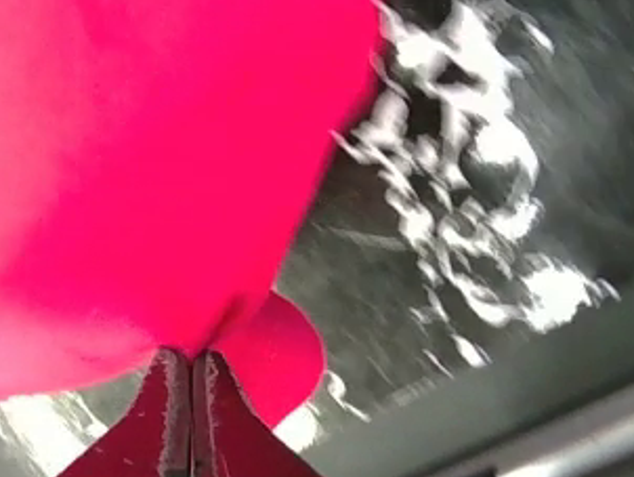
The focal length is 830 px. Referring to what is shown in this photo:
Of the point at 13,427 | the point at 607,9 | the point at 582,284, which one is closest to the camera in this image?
the point at 607,9

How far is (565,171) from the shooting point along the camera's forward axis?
280 mm

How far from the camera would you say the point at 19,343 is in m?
0.286

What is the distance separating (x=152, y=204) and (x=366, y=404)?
108 mm

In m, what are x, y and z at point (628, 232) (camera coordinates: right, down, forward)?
(0.100, -0.002, 0.282)

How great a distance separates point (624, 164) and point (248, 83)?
12.4 centimetres

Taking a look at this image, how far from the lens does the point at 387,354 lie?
11.94 inches

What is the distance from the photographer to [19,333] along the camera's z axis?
0.941 feet

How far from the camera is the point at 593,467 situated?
0.302 metres

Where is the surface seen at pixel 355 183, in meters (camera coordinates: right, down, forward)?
(0.013, -0.019, 0.290)

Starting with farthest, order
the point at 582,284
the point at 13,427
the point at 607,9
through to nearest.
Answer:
the point at 13,427 > the point at 582,284 > the point at 607,9

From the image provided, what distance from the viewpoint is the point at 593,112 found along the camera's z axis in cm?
27.5

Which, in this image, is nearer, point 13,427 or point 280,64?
point 280,64

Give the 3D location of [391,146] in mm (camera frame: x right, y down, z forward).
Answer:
(24, -31, 286)

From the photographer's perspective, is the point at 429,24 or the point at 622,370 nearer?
the point at 429,24

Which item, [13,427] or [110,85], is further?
[13,427]

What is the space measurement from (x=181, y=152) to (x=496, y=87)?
0.349 feet

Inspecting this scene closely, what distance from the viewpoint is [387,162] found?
0.942ft

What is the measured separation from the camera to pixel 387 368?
304 mm

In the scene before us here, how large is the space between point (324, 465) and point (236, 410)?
0.218 meters

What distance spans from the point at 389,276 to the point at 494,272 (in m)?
0.035

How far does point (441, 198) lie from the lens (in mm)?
288

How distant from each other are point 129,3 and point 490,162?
0.134 metres
